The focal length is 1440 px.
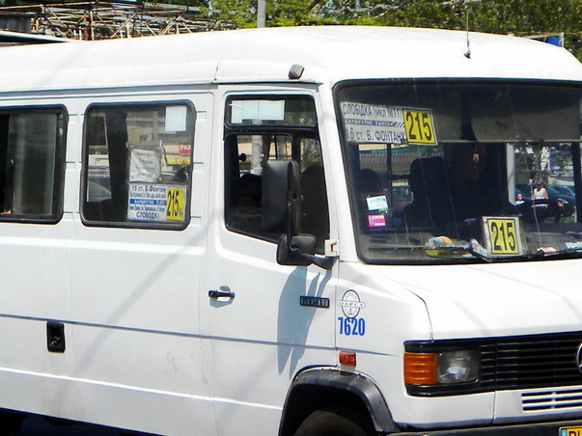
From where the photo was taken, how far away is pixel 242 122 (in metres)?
7.40

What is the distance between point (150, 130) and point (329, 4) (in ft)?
133

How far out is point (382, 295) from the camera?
653 cm

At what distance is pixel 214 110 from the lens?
24.7ft

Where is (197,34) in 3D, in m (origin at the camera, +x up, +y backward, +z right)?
(0.99, -7.74, -0.50)

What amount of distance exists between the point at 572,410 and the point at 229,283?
183 centimetres

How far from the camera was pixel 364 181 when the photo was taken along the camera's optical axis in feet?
22.7

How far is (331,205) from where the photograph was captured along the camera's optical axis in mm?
6880

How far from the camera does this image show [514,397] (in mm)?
6540

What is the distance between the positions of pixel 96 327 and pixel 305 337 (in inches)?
63.9

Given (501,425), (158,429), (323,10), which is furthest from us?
(323,10)

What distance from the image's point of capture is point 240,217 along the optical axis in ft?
24.1

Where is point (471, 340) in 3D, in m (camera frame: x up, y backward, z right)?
(-0.55, -6.42, 0.80)

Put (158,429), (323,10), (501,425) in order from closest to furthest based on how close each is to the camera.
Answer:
(501,425) → (158,429) → (323,10)

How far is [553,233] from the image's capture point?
7250 millimetres

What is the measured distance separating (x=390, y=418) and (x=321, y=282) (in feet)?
2.53

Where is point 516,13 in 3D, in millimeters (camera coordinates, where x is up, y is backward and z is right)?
(6799, -48014, 7482)

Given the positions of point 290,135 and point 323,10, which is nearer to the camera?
point 290,135

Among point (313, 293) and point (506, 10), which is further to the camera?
point (506, 10)

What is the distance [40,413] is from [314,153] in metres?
2.59

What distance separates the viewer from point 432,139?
279 inches

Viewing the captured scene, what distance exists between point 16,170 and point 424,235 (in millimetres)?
2903

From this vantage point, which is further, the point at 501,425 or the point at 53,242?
the point at 53,242
